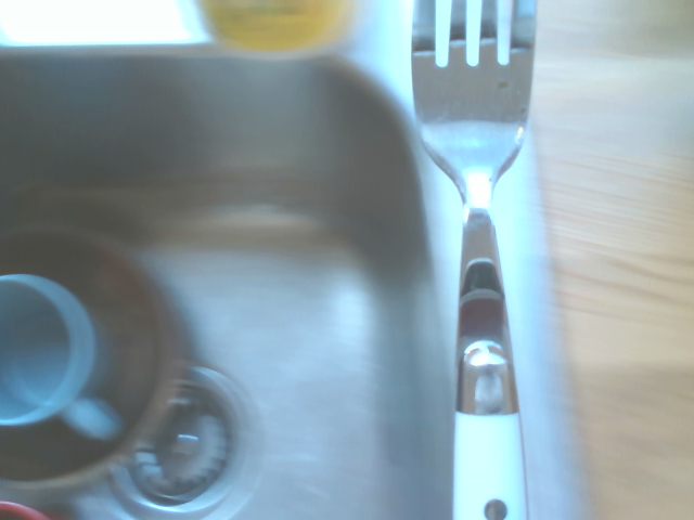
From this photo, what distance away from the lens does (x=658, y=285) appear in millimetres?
377

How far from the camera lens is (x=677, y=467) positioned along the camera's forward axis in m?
0.35

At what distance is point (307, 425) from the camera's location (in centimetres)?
40.2

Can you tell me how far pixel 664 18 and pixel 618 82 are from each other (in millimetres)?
55

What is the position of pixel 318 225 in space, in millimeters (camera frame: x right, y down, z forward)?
(-19, -18, 424)

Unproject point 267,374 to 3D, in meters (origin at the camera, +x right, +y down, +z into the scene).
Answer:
(-0.050, 0.075, 0.409)

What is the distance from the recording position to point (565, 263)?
37.9cm

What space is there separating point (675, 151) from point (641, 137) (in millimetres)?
21

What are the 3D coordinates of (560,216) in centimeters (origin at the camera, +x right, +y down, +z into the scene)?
(12.4, -2.2, 38.6)

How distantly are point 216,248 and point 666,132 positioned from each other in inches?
11.29

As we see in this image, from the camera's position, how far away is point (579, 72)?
0.41 metres

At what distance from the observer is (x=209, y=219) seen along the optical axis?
43.1cm

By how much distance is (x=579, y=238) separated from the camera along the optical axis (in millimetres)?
383

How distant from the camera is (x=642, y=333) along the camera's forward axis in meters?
0.37

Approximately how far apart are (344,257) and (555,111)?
158mm

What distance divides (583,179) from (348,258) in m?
0.15

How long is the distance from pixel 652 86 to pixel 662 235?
95mm

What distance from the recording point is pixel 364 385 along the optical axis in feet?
1.33
